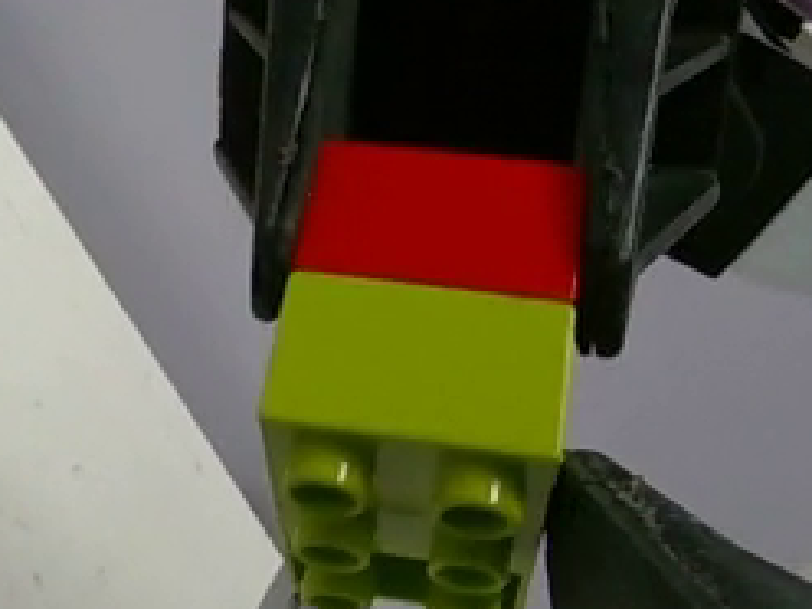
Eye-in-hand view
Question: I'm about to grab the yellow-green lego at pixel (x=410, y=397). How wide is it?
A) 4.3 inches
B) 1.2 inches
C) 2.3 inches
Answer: B

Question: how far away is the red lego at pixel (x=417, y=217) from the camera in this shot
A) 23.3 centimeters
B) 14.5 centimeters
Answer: B

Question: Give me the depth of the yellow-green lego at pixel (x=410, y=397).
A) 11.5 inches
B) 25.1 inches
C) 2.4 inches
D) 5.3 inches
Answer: D

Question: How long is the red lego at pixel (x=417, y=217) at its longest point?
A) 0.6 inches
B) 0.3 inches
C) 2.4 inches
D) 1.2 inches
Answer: D

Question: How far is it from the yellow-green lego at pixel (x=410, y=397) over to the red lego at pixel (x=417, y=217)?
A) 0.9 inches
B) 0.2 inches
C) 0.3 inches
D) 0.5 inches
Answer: A

